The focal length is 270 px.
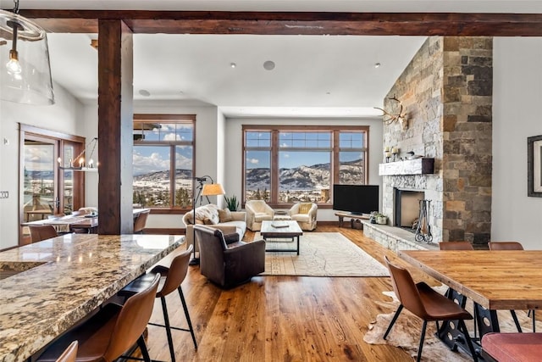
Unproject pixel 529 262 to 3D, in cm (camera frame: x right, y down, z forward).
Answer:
(204, 64, 212)

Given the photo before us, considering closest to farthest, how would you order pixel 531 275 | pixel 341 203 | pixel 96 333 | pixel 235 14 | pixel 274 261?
pixel 96 333 < pixel 531 275 < pixel 235 14 < pixel 274 261 < pixel 341 203

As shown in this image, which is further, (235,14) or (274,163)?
(274,163)

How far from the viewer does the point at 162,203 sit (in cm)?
726

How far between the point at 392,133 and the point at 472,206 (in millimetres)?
2484

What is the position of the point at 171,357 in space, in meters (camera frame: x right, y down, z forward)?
(-0.75, 1.32, 2.02)

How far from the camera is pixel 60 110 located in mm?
6203

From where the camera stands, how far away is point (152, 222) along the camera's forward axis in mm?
7027

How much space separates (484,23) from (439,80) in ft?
6.95

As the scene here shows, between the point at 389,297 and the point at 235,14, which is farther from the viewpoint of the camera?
the point at 389,297

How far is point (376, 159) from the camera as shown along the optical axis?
8.27m

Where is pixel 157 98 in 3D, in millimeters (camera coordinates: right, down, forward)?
(-2883, -2095, 6848)

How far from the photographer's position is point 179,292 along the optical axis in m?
2.30

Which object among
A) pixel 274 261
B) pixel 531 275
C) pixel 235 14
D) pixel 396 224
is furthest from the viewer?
pixel 396 224

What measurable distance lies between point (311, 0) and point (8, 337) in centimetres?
283

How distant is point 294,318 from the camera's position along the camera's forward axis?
2.79 metres

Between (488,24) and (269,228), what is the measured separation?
421 centimetres

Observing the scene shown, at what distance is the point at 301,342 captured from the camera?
2387 mm

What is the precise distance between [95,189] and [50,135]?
5.48 ft

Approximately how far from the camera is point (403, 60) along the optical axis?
538cm

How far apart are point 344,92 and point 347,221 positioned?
3872 millimetres

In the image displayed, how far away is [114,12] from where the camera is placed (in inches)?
97.1
